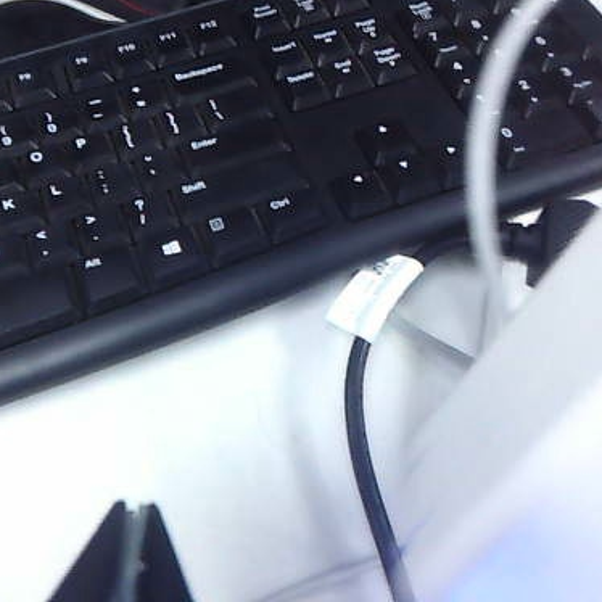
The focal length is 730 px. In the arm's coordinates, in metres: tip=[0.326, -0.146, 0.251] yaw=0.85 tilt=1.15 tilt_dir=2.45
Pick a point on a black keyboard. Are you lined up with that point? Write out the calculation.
Black keyboard: at (129, 200)
Spot straight below the gripper: below the picture
Gap right in the picture ≈ -0.030 m
Gap up in the picture ≈ 0.143 m
Picture right, in the arm's axes = (cos(yaw), sin(yaw)) = (cos(0.85), sin(0.85)) = (0.660, 0.751)
Picture up, in the arm's axes = (-sin(yaw), cos(yaw)) = (-0.751, 0.660)
Move = gap right × picture right + gap up × picture up = -0.030 × (0.660, 0.751) + 0.143 × (-0.751, 0.660) = (-0.127, 0.072) m
New position = tip + move = (0.326, -0.146) + (-0.127, 0.072) = (0.199, -0.074) m
Length of the move = √((-0.127)² + 0.072²) = 0.146 m
Lined up (within 0.02 m)? 0.146 ≥ 0.02, so no
